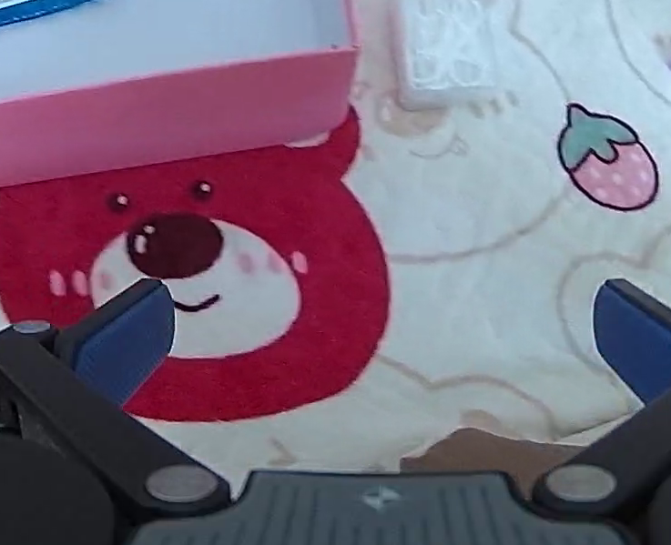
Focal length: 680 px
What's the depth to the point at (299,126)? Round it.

~37 centimeters

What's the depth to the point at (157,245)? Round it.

~38 centimeters

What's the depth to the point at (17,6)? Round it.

~38 centimeters

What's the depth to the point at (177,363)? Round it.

~36 centimeters

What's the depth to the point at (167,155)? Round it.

~37 centimeters

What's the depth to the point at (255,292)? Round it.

~38 centimeters

